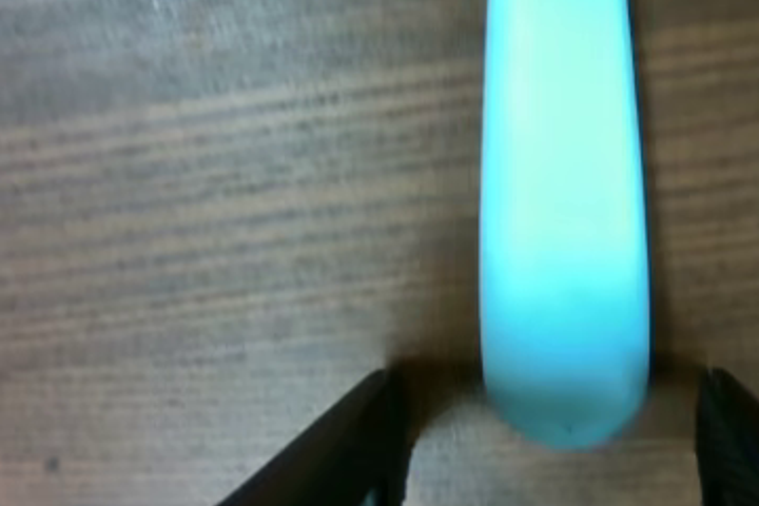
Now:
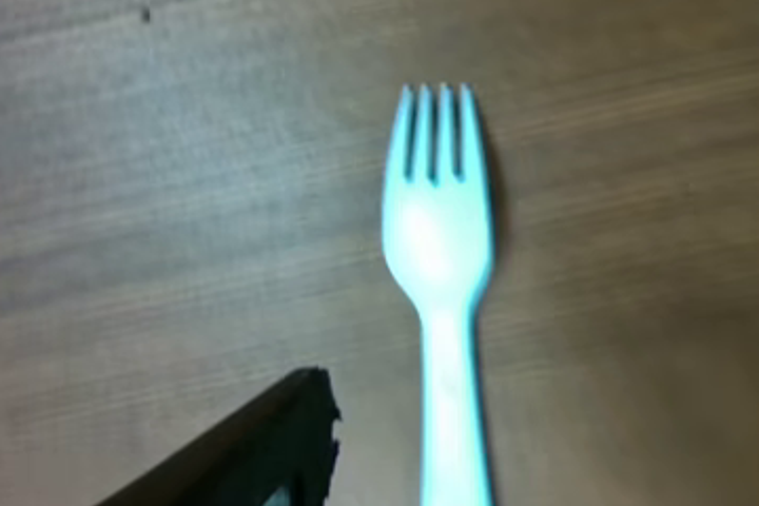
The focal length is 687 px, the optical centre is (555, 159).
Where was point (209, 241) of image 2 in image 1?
[3, 75]
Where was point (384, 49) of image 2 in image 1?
out of view
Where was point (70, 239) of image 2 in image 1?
out of view
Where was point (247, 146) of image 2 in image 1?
out of view
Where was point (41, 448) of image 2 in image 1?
out of view
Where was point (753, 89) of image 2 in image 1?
out of view
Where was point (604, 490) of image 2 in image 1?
out of view
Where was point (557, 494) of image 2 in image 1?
out of view
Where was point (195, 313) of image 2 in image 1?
out of view
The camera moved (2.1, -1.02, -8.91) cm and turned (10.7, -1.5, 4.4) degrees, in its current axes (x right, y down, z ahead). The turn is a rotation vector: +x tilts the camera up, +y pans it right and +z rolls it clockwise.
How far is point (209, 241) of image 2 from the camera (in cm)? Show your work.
In image 1: (3, 75)
Lens distortion: too large to triangulate
Depth ≈ 18.1 cm
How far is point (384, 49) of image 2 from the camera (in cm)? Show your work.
In image 1: out of view, so can't triangulate
Depth ≈ 17.7 cm
